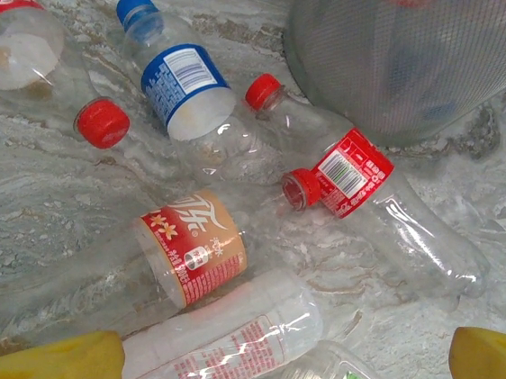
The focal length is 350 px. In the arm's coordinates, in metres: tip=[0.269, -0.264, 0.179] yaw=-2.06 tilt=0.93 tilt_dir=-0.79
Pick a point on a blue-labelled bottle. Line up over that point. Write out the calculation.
Blue-labelled bottle: pixel (220, 139)
Spot straight below the gripper: (210, 362)
Offset right in the picture ≈ -0.006 m (measured in the arm's xy plane; from this camera angle, the point appears right of the landing spot)
Offset up in the picture ≈ 0.139 m
Picture right, in the arm's axes = (cos(yaw), sin(yaw)) = (cos(-2.06), sin(-2.06)) = (-0.470, -0.883)
Picture up, in the arm's axes = (-sin(yaw), cos(yaw)) = (0.883, -0.470)
Move = offset right × picture right + offset up × picture up = -0.006 × (-0.470, -0.883) + 0.139 × (0.883, -0.470) = (0.126, -0.060) m
New position = tip + move = (0.269, -0.264) + (0.126, -0.060) = (0.395, -0.324) m
Distance to move = √(0.126² + (-0.060)²) = 0.140 m
Lined up before moving (within 0.02 m)? 0.140 ≥ 0.02, so no
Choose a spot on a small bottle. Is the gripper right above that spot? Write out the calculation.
Small bottle: pixel (36, 67)
Spot straight below the gripper: (210, 362)
Offset right in the picture ≈ -0.125 m
Offset up in the picture ≈ 0.170 m
Picture right, in the arm's axes = (cos(yaw), sin(yaw)) = (cos(-2.06), sin(-2.06)) = (-0.470, -0.883)
Picture up, in the arm's axes = (-sin(yaw), cos(yaw)) = (0.883, -0.470)
Move = offset right × picture right + offset up × picture up = -0.125 × (-0.470, -0.883) + 0.170 × (0.883, -0.470) = (0.209, 0.030) m
New position = tip + move = (0.269, -0.264) + (0.209, 0.030) = (0.478, -0.234) m
Distance to move = √(0.209² + 0.030²) = 0.211 m
Lined up (within 0.02 m)? 0.211 ≥ 0.02, so no
